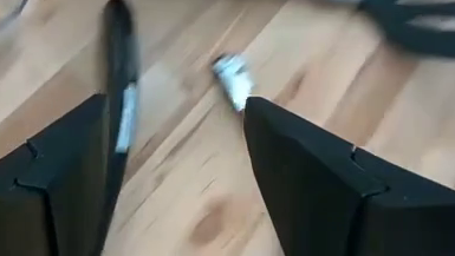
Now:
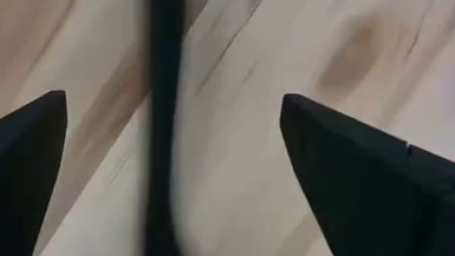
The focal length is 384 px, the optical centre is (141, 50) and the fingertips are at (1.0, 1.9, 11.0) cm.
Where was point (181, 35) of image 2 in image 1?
[117, 191]
